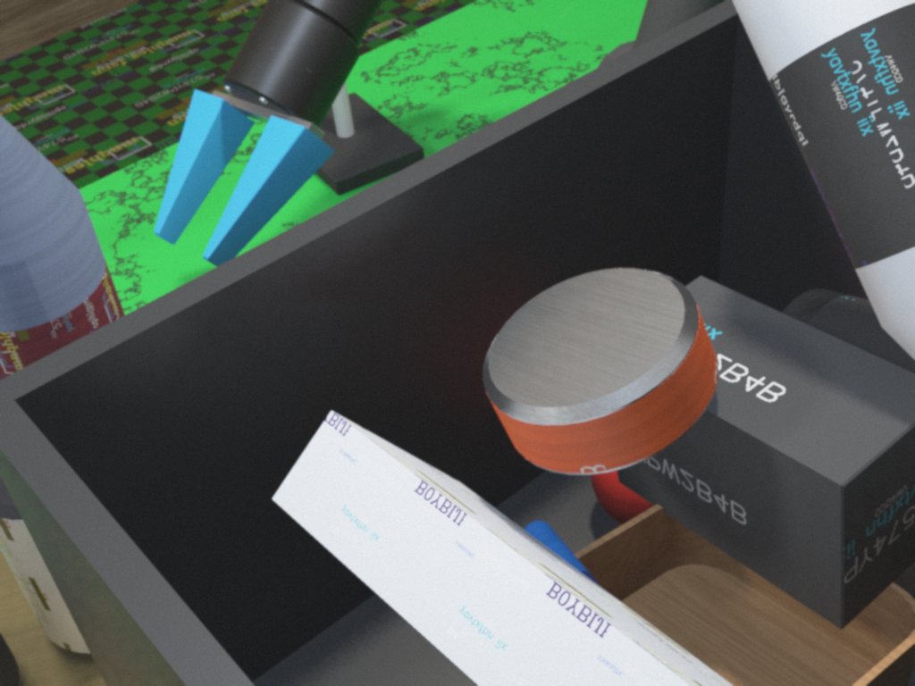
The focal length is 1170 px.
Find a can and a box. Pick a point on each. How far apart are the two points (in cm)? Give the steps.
Can: at (601, 371), depth ≈ 41.6 cm
Box: at (794, 458), depth ≈ 41.5 cm
Gap in the image plane ≈ 7.5 cm
Depth gap = 41.6 - 41.5 = 0.1 cm
Total distance = √(gap in the image plane² + depth gap²) = √(7.5² + 0.1²) = 7.5 cm
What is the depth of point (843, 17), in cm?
39.1
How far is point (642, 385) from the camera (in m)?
0.405
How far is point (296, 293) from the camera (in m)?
0.458
